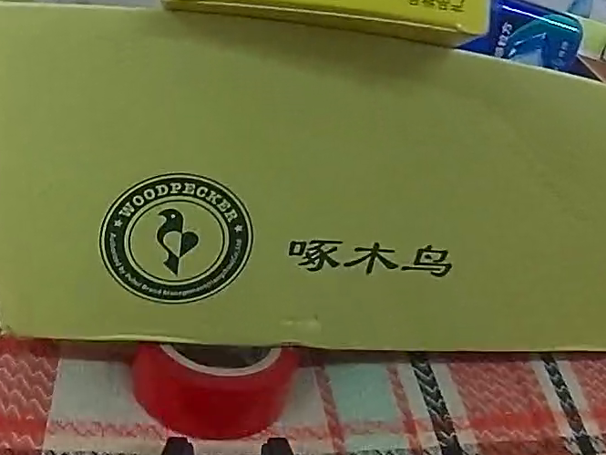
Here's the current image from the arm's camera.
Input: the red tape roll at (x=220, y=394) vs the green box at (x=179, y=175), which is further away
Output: The red tape roll
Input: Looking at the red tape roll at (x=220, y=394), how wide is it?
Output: Around 1.0 in
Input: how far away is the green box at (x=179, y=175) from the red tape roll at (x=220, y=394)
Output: Around 2.3 in
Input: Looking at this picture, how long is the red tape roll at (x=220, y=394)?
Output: Around 1.6 in
